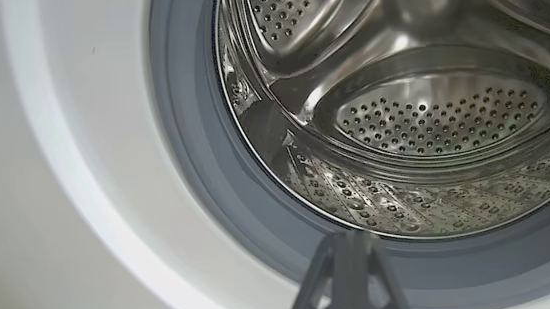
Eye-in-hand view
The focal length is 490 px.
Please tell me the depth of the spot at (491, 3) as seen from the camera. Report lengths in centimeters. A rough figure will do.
60 centimetres.
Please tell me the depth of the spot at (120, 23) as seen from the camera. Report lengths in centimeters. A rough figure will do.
33 centimetres.
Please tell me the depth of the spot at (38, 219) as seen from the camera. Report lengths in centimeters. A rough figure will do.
40 centimetres.
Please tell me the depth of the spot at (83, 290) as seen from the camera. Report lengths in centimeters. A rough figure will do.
43 centimetres.
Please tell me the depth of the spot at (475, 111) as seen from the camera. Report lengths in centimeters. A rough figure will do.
68 centimetres.
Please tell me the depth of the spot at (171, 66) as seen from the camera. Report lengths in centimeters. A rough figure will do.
33 centimetres.
